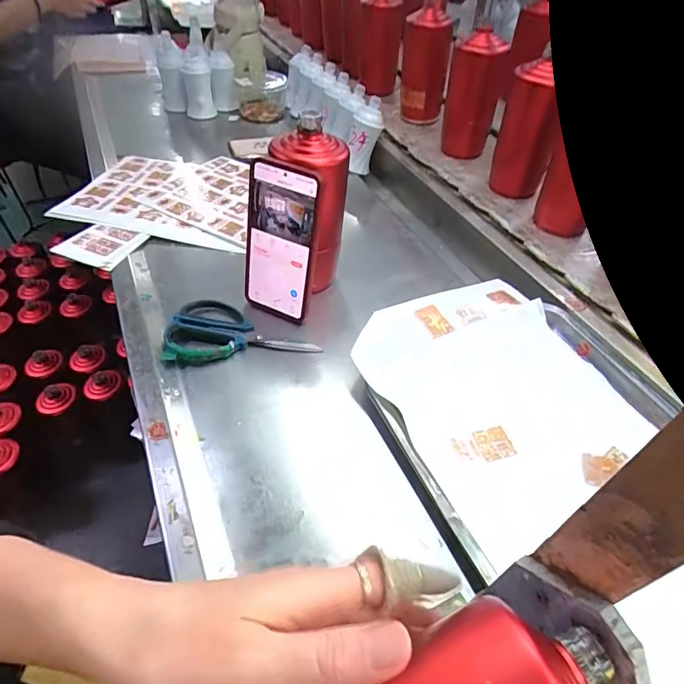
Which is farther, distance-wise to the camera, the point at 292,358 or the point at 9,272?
the point at 9,272

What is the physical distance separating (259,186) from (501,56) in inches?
19.61

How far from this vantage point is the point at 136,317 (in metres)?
0.504

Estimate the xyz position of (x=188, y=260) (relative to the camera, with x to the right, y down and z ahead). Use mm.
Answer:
(-205, -108, 607)

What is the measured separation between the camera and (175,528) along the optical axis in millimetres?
356

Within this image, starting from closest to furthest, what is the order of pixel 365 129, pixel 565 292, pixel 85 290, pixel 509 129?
pixel 565 292, pixel 509 129, pixel 365 129, pixel 85 290

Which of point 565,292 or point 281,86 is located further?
point 281,86

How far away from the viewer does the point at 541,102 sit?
24.82 inches

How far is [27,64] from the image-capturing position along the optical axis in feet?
3.800

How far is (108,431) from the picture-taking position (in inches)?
39.37

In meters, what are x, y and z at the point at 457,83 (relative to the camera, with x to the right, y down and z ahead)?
(0.195, -0.437, 0.772)

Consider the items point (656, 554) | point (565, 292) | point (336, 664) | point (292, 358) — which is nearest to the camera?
point (336, 664)

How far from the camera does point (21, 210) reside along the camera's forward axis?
168.5 cm

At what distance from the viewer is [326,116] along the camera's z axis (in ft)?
2.980

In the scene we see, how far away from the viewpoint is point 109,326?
113.3cm

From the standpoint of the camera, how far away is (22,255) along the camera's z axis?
1.240m

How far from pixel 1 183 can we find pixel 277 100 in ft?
4.014

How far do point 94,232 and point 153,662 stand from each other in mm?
570

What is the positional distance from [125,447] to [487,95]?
1012mm

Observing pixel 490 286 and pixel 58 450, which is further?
pixel 58 450

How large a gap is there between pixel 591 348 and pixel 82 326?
1108 millimetres

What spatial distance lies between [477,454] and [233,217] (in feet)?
1.567

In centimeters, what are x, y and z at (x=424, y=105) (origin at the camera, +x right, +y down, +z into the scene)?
(15.8, -45.5, 87.9)
